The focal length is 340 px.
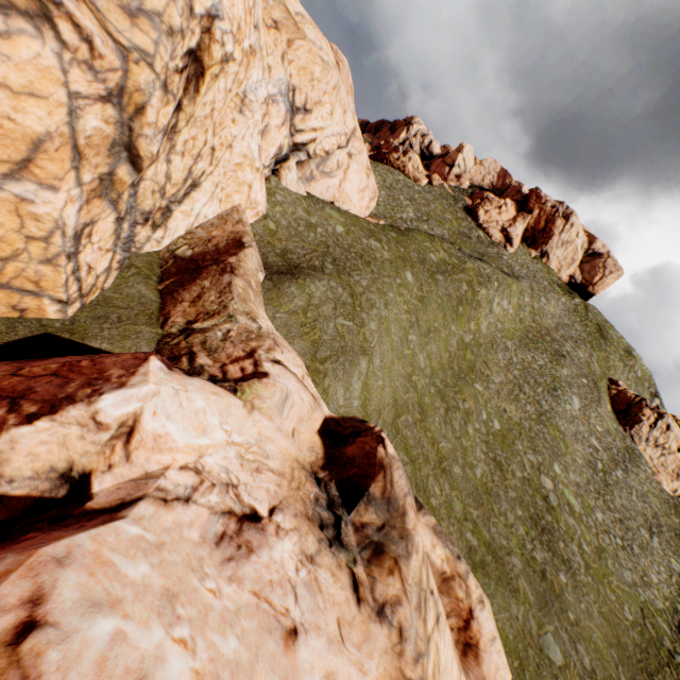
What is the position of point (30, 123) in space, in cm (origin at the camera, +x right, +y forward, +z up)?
(-739, 811, 516)

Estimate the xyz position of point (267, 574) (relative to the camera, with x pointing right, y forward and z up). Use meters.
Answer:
(-1.73, 8.09, -5.57)

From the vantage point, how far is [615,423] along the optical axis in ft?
152

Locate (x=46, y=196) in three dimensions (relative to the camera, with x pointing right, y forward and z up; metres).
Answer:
(-8.01, 9.27, 3.92)

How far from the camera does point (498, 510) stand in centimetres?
2209

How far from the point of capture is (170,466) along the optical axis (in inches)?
325

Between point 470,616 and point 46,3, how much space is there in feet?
70.9

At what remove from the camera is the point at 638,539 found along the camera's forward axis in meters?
29.5

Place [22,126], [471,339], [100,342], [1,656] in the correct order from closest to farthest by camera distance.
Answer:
1. [1,656]
2. [22,126]
3. [100,342]
4. [471,339]

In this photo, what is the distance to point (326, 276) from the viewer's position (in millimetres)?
21078

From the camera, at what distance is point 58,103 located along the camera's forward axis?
826cm

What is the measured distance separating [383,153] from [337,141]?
134 ft

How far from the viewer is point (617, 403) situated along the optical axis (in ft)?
164

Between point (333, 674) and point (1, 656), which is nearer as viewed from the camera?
point (1, 656)

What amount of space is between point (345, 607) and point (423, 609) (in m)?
3.19

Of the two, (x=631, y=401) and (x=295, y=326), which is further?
(x=631, y=401)

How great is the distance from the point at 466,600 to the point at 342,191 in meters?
29.9

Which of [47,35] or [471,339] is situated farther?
[471,339]

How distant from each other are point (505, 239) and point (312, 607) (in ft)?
227

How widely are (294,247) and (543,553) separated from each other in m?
25.1

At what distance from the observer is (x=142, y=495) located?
24.1ft

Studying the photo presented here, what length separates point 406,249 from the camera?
3134 centimetres

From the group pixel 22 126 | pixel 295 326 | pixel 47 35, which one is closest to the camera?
pixel 47 35
